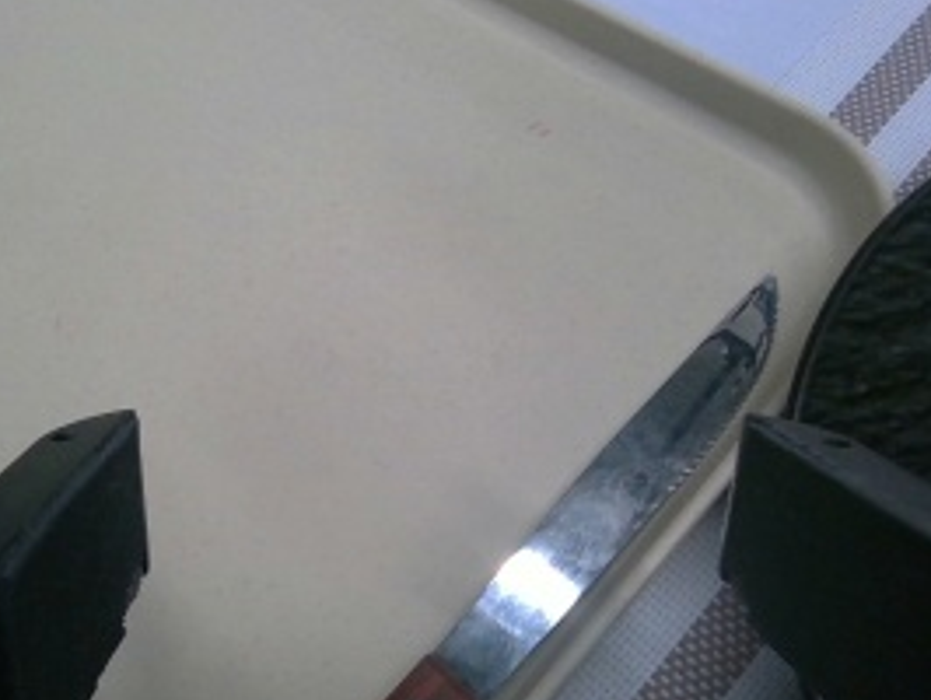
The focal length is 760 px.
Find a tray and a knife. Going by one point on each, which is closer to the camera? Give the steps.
Tray: at (355, 225), depth ≈ 18.5 cm
Knife: at (649, 456), depth ≈ 15.2 cm
Depths: 15.2 < 18.5
Closer: knife
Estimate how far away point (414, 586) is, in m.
0.151
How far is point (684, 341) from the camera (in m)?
0.163
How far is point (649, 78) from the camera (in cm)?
18.6
